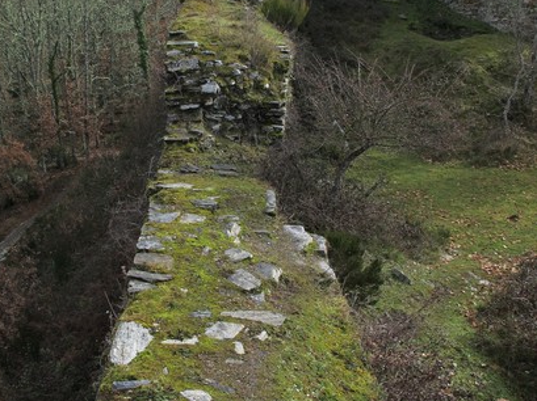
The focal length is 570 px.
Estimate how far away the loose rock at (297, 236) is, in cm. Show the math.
Endpoints: (284, 224), (305, 251)
Real span ≈ 31.3 cm
Span in the image = √((305 − 284)² + (251 − 224)²) = 34 px
Depth = focal length × real span ÷ span in the image = 570 × 31.3 ÷ 34 = 524.7 cm
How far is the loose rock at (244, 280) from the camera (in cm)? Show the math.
Endpoints: (232, 273), (257, 290)
Real span ≈ 22.9 cm
Span in the image = √((257 − 232)² + (290 − 273)²) = 30 px
Depth = focal length × real span ÷ span in the image = 570 × 22.9 ÷ 30 = 435.1 cm
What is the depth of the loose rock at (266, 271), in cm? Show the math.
Endpoints: (254, 267), (281, 276)
Real span ≈ 22.1 cm
Span in the image = √((281 − 254)² + (276 − 267)²) = 28 px
Depth = focal length × real span ÷ span in the image = 570 × 22.1 ÷ 28 = 449.9 cm
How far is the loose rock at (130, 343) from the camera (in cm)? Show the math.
Endpoints: (126, 321), (126, 365)
Real span ≈ 27.7 cm
Span in the image = 365 − 321 = 44 px
Depth = focal length × real span ÷ span in the image = 570 × 27.7 ÷ 44 = 358.8 cm
